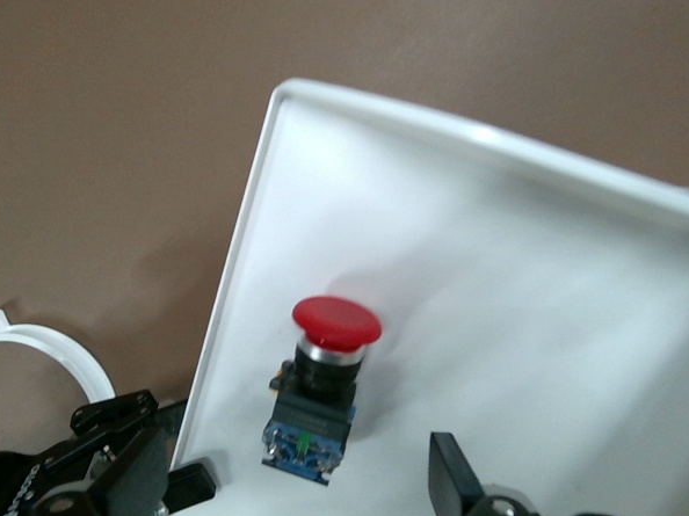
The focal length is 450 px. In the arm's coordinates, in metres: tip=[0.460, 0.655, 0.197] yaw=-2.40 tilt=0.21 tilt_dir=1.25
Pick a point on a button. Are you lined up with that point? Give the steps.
Button: pixel (321, 389)
Going straight down, the gripper lands at: (323, 391)
Error right in the picture ≈ 0.000 m
Error up in the picture ≈ 0.001 m
Picture right, in the arm's axes = (cos(yaw), sin(yaw)) = (cos(-2.40), sin(-2.40)) = (-0.737, -0.675)
Picture up, in the arm's axes = (-sin(yaw), cos(yaw)) = (0.675, -0.737)
Move = error right × picture right + error up × picture up = 0.000 × (-0.737, -0.675) + 0.001 × (0.675, -0.737) = (0.001, -0.001) m
New position = tip + move = (0.460, 0.655) + (0.001, -0.001) = (0.461, 0.654) m
Distance to move = √(0.001² + (-0.001)²) = 0.001 m
Lined up (within 0.02 m)? 0.001 < 0.02, so yes
